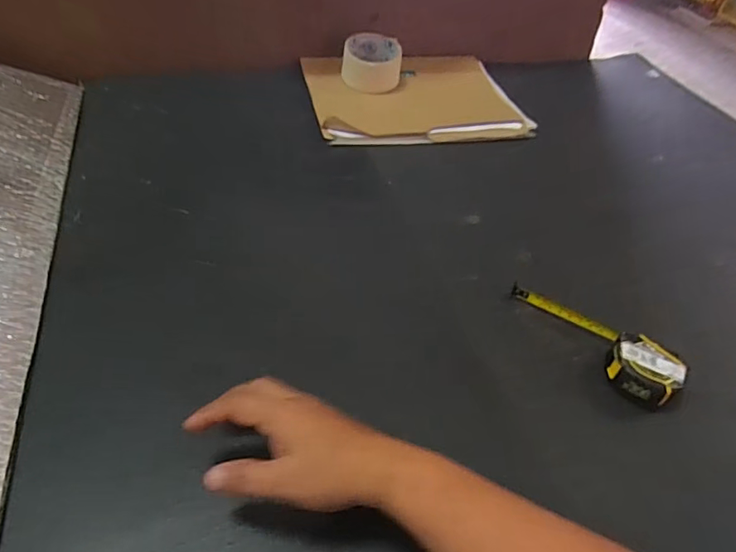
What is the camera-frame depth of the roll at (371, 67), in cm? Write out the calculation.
Edges: (371, 32), (371, 94)
Actual size parallel to the image plane ≈ 9.4 cm
Size in the image = 94 - 32 = 62 px
Focal length ≈ 520 px
Depth = focal length · actual size / size in the image = 520 · 9.4 / 62 = 78.8 cm
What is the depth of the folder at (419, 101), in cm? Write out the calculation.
Edges: (318, 123), (537, 125)
Actual size parallel to the image plane ≈ 33.0 cm
Size in the image = √((537 - 318)² + (125 - 123)²) = 219 px
Depth = focal length · actual size / size in the image = 520 · 33.0 / 219 = 78.4 cm
